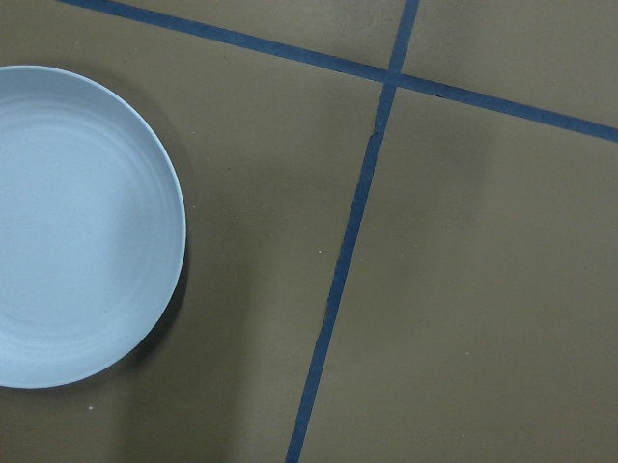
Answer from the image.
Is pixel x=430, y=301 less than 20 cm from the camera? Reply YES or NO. NO
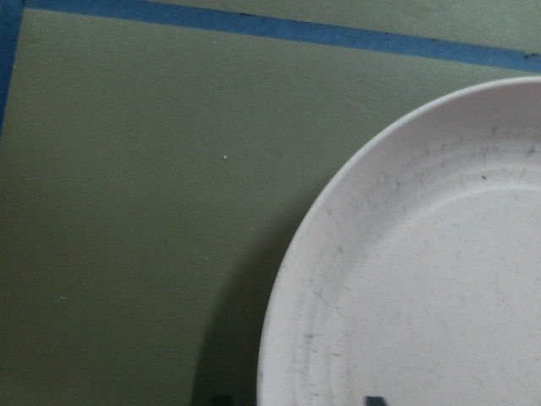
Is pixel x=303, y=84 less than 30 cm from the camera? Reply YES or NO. YES
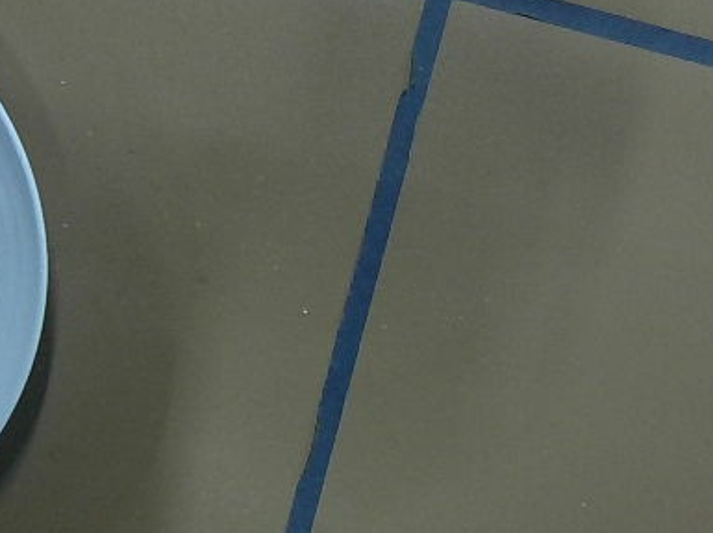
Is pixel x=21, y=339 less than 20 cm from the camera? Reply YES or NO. NO
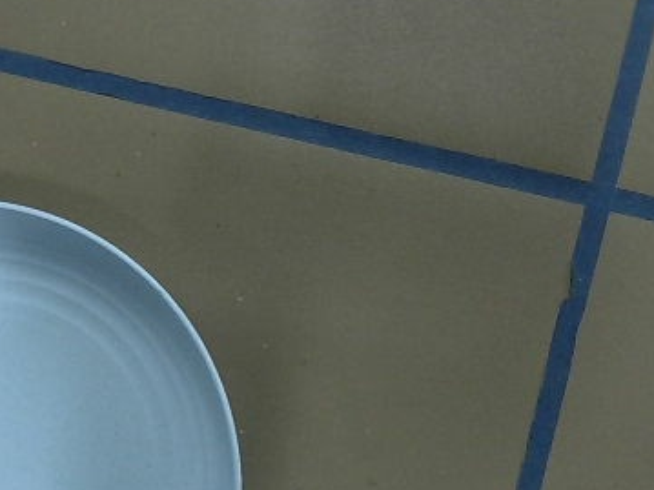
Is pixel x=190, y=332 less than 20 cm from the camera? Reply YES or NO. NO
